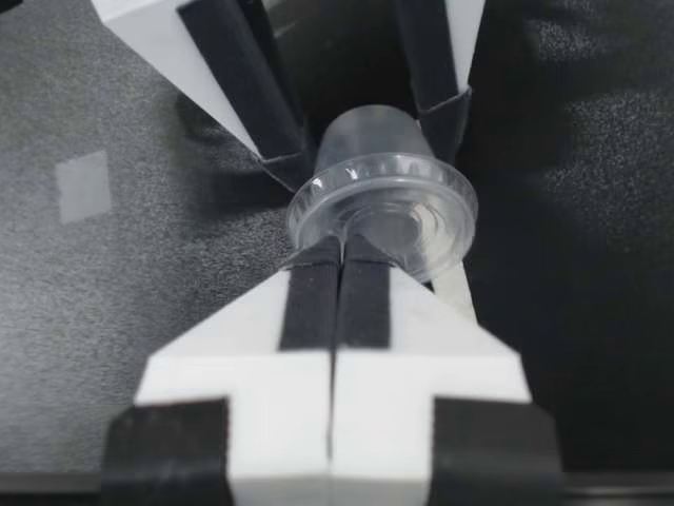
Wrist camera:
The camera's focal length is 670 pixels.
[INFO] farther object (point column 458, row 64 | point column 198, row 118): point column 198, row 118
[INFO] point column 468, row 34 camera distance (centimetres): 14.1
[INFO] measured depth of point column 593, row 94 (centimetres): 18.5
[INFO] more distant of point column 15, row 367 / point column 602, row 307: point column 15, row 367
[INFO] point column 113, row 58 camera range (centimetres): 22.9
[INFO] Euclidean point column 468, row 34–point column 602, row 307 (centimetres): 7.9
